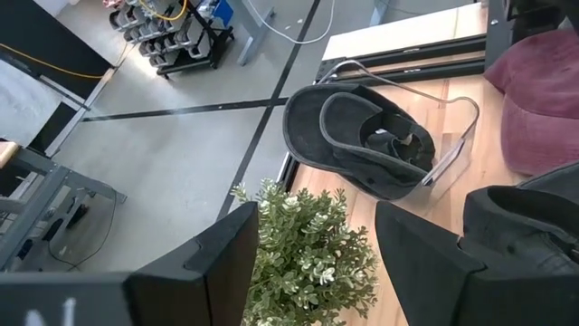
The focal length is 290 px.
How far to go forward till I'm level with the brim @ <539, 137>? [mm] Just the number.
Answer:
255
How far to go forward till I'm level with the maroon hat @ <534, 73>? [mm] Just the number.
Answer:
304
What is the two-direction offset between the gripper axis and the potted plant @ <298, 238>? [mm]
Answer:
4 left, 114 down
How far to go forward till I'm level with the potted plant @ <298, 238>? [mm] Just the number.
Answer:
155
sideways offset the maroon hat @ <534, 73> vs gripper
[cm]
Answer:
30.7 right
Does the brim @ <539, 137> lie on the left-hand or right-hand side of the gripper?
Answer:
right
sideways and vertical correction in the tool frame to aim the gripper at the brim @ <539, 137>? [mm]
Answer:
296 right, 34 down
